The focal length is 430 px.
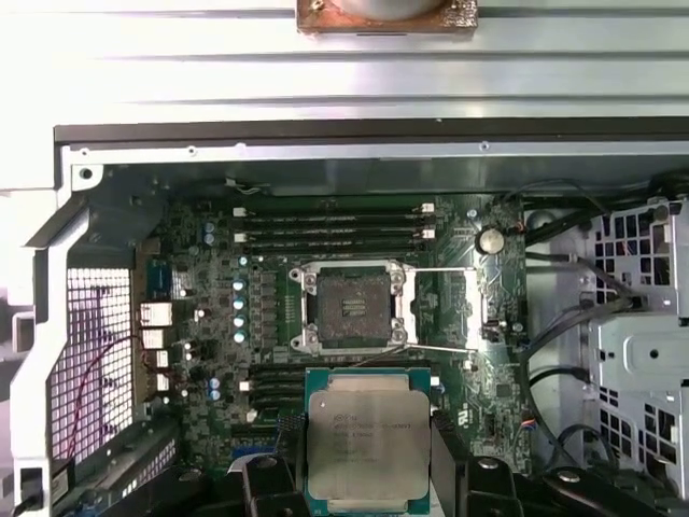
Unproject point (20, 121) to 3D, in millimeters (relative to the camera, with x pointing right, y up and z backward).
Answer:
(-149, 66, -195)

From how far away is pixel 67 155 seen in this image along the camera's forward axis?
0.651ft

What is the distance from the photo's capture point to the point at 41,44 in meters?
0.368

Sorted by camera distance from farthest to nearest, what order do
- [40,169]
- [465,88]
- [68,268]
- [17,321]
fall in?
[465,88] > [17,321] > [68,268] > [40,169]

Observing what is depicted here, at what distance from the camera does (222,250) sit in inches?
13.59

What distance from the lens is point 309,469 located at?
0.149m

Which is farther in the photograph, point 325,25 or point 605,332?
point 325,25

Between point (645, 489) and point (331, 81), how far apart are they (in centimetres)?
38.4

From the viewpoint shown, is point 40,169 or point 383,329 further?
point 383,329

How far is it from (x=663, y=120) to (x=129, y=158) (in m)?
0.257

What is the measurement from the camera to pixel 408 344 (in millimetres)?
344

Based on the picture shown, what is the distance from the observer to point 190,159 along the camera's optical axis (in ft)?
0.654

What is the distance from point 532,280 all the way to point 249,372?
24.9 centimetres

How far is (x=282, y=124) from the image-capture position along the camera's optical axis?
199 millimetres

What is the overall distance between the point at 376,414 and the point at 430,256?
216mm

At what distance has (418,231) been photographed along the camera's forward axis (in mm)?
344

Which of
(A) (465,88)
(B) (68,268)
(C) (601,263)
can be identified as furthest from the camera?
(A) (465,88)

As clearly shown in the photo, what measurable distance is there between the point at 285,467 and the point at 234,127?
151 millimetres

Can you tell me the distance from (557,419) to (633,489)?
8.6cm

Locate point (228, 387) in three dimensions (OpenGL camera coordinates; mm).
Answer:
(-92, -100, -344)

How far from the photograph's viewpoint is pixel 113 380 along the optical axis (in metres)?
0.279

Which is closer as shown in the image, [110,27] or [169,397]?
[169,397]

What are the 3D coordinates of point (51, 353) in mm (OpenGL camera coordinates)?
(-140, -44, -203)
